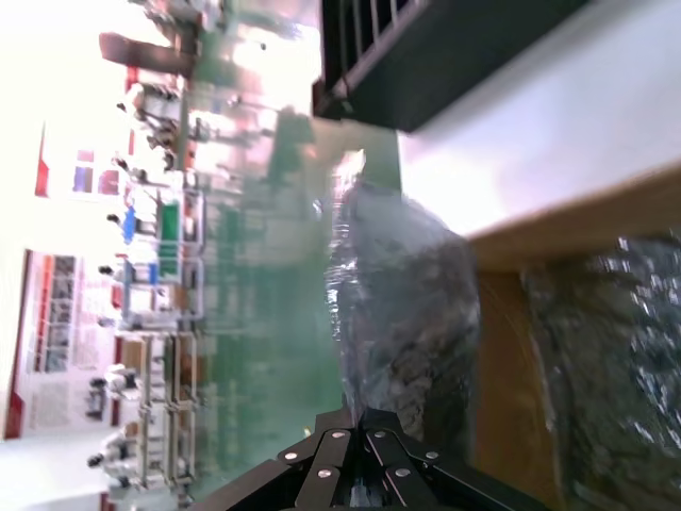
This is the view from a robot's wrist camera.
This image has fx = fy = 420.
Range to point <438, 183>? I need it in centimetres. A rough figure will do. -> 57cm
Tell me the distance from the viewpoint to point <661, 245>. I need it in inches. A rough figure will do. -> 12in
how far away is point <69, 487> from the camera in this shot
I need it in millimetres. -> 5918mm
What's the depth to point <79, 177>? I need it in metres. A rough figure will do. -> 6.85m
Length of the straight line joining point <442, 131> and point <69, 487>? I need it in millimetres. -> 7535mm
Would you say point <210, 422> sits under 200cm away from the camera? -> No
